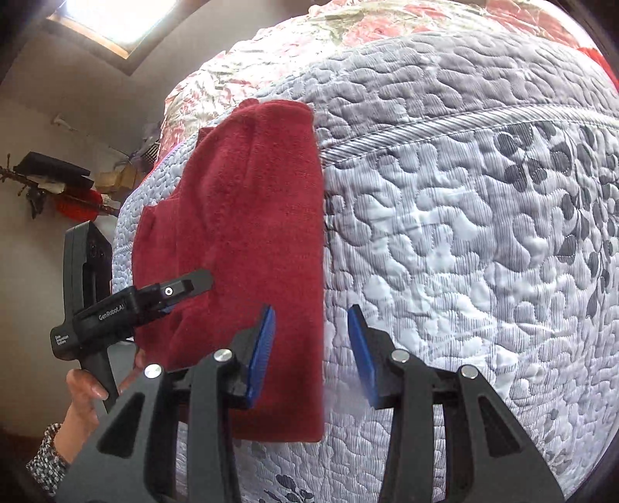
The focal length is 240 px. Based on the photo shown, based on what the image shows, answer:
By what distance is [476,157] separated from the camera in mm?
158

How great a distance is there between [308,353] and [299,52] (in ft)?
2.978

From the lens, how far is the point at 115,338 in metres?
0.108

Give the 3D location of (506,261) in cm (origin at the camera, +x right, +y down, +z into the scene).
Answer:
(16.8, 0.5, 15.3)

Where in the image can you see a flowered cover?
(348, 35)

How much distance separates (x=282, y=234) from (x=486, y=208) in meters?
0.176

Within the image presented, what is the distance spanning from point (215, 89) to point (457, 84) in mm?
984

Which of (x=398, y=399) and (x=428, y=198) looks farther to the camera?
(x=428, y=198)

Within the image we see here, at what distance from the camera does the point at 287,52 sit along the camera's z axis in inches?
25.15

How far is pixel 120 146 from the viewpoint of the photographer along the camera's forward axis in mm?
1691

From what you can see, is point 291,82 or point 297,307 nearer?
point 297,307

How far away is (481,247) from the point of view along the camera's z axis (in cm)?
16.4

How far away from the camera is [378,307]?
0.208 meters

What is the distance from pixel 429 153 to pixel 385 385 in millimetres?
192

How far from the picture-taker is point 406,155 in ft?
0.620

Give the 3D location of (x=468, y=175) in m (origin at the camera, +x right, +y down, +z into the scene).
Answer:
(0.137, -0.069, 0.165)

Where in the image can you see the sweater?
[252,240]

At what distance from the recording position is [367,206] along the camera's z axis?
210mm

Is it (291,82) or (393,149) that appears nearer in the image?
(393,149)
